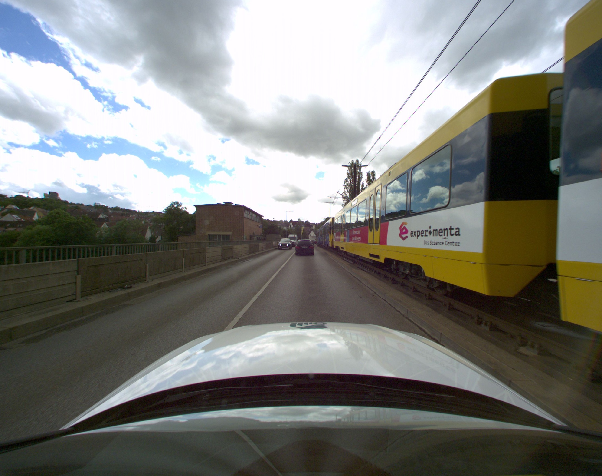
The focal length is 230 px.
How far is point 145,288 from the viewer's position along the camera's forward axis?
6428mm

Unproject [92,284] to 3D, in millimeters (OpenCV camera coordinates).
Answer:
(-5015, 1108, 5310)

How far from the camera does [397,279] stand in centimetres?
737

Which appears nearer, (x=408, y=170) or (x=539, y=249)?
(x=539, y=249)

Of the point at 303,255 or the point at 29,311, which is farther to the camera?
the point at 303,255

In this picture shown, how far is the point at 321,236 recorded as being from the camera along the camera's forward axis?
36.1m

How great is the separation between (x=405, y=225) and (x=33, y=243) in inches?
4439

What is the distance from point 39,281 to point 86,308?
897 mm

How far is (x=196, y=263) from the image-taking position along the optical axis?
1037cm

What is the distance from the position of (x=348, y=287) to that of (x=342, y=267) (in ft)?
15.4

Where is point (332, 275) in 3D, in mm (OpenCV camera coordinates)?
(1167, 1605, 9513)

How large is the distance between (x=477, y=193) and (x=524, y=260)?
1366 mm

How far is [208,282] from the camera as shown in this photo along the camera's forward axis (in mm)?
8383

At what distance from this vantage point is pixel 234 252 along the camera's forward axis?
15857 mm

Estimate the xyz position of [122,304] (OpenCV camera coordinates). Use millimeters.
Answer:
(-4465, 1635, 5506)

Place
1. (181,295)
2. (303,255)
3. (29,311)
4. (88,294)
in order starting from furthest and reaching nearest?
1. (303,255)
2. (181,295)
3. (88,294)
4. (29,311)

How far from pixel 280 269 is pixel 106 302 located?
708 cm

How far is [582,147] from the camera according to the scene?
2.02 m

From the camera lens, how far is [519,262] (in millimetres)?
2573

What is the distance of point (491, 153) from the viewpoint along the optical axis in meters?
3.48

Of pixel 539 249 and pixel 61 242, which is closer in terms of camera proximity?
pixel 539 249

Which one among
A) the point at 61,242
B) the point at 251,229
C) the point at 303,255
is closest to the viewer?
the point at 303,255

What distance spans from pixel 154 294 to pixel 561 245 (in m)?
8.21
